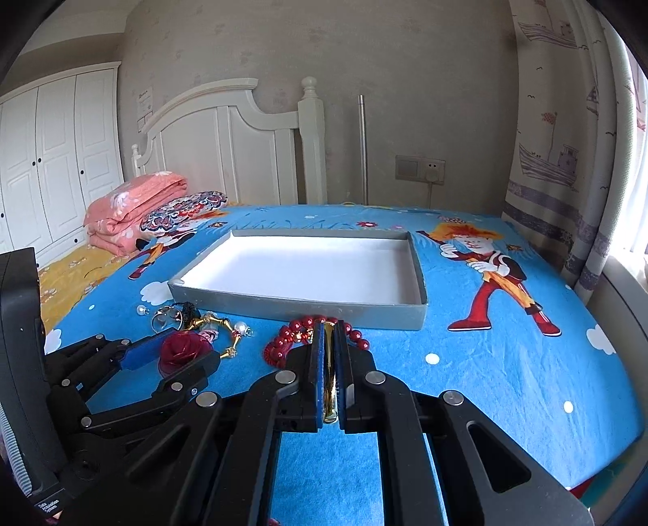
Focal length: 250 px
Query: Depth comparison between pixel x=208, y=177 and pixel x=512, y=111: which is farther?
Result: Pixel x=208, y=177, I'd say.
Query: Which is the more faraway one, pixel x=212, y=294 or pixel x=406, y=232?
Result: I think pixel x=406, y=232.
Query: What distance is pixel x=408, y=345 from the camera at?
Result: Roughly 21.4 cm from the viewpoint.
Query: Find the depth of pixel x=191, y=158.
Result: 112.0 cm or so.
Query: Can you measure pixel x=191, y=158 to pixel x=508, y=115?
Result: ~146.2 cm
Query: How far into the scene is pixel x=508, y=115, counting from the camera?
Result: Looks like 55.3 cm.
